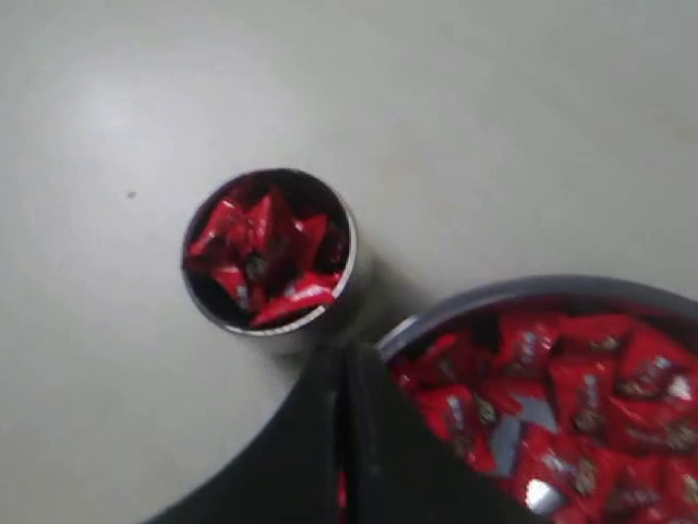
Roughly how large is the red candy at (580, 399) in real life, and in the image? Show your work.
Physical span ≈ 3.1 cm
Opposite edges: (579, 431), (582, 359)
Span in pixels = sqrt((582 - 579)^2 + (431 - 359)^2) = 72 px
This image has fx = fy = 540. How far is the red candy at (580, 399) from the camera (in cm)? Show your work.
Depth = focal length * physical span / span in pixels = 540 * 3.1 / 72 = 23.2 cm
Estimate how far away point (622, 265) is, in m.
0.259
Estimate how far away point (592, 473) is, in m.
0.223
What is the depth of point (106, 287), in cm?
27.9
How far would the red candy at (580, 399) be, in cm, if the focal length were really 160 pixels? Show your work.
Depth = focal length * physical span / span in pixels = 160 * 3.1 / 72 = 6.9 cm
